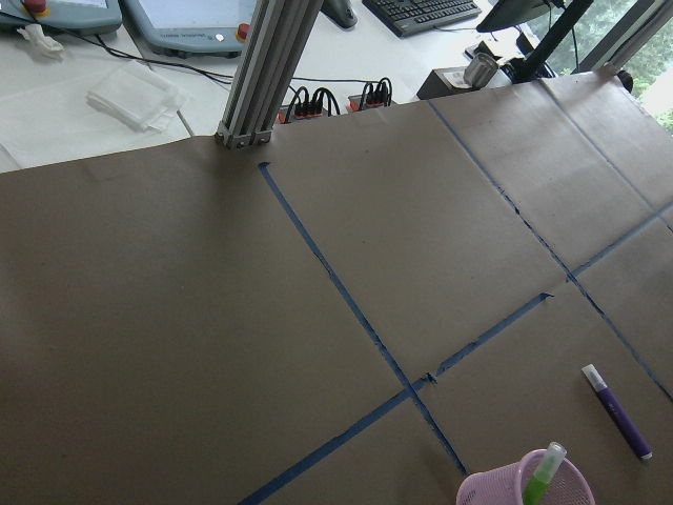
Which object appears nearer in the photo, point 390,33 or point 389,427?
point 389,427

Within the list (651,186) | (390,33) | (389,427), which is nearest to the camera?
(389,427)

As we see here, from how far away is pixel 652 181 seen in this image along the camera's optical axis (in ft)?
3.624

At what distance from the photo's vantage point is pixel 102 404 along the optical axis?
42.1cm

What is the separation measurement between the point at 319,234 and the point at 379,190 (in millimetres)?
140

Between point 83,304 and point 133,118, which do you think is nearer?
point 83,304

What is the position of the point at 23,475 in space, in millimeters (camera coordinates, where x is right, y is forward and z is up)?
(-241, 373, -169)

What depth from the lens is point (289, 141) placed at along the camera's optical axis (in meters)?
0.691

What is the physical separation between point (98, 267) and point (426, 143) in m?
0.554

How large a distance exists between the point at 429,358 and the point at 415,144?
38.1cm

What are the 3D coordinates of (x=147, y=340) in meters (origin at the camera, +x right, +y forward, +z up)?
(-0.180, 0.465, -0.081)

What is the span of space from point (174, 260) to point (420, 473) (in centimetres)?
33.9

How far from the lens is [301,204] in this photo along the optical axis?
636 millimetres

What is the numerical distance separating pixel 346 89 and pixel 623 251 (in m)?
0.605

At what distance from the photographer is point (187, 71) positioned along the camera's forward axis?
0.832 m

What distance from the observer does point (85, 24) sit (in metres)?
0.756

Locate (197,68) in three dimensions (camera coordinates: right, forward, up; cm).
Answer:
(-24.1, 84.3, 32.1)

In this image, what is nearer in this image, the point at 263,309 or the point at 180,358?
the point at 180,358

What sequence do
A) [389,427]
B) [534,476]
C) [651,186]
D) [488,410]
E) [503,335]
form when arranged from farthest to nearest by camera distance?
[651,186] → [503,335] → [488,410] → [389,427] → [534,476]

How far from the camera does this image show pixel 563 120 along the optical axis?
108.5cm

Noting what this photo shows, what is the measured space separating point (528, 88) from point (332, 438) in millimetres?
936

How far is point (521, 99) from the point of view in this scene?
1.059 metres

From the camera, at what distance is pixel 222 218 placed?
0.574 m
